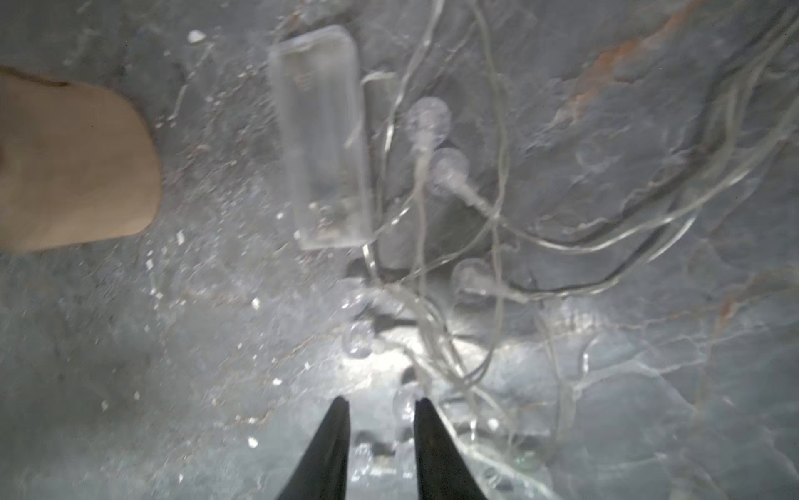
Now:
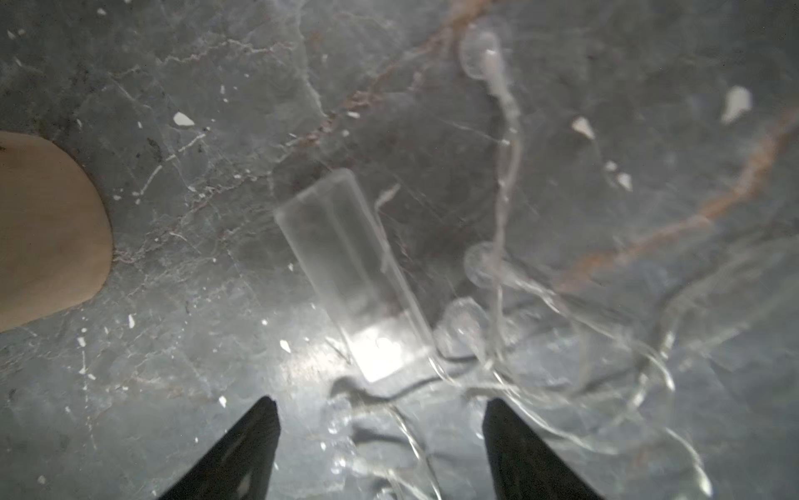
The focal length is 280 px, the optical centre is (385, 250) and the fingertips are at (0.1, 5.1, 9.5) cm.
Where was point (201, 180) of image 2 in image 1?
[215, 88]
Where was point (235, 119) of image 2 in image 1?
[234, 20]
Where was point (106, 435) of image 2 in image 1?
[175, 349]
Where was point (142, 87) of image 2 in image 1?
[164, 17]
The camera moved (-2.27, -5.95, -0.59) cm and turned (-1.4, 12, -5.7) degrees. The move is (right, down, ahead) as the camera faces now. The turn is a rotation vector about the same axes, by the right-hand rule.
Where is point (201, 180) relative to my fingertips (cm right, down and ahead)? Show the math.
Same point in image 1: (215, 88)
Lens distortion: small
With the camera's turn undone = (215, 88) rotated by (1.4, -12, 5.7) degrees = (140, 28)
Parallax in y = 28 - 180 = -152 px
Pixels from centre = 28 - 250 = -222 px
Depth = (focal length * move down - pixels from centre * move ahead) / parallax = (280 * (-5.95) - (-222) * (-0.59)) / (-152) = (-1666 - 130.98) / (-152) = -1796.98 / (-152) = 11.8 cm
Right of the camera: about -7.7 cm
Down from the camera: about -2.8 cm
From the fingertips = (right, down, depth) - fingertips = (-7.7, -2.8, 11.8) - (0.1, 5.1, 9.5) = (-7.8, -7.9, 2.3) cm
If I closed now, would that point be between the fingertips? no
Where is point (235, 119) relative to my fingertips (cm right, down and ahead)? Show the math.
Same point in image 1: (234, 20)
Lens distortion: small
With the camera's turn undone = (234, 20) rotated by (1.4, -12, 5.7) degrees = (172, -46)
Parallax in y = -46 - 119 = -165 px
Pixels from centre = -46 - 250 = -296 px
Depth = (focal length * move down - pixels from centre * move ahead) / parallax = (280 * (-5.95) - (-296) * (-0.59)) / (-165) = (-1666 - 174.64) / (-165) = -1840.64 / (-165) = 11.2 cm
Right of the camera: about -6.0 cm
Down from the camera: about -4.9 cm
From the fingertips = (right, down, depth) - fingertips = (-6.0, -4.9, 11.2) - (0.1, 5.1, 9.5) = (-6.1, -10.0, 1.7) cm
If I closed now, would that point be between the fingertips? no
